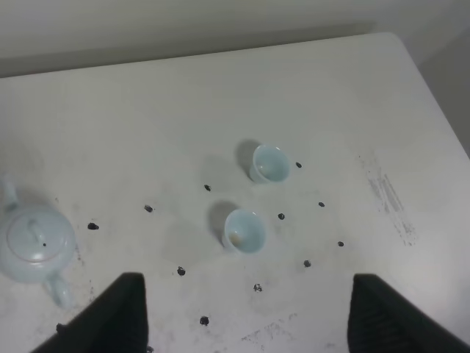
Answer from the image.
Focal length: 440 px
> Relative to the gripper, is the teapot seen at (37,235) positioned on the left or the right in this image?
left
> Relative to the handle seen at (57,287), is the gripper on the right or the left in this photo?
right
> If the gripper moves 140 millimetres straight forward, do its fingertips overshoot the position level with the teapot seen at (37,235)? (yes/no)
no
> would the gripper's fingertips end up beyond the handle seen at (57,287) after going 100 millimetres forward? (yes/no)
no
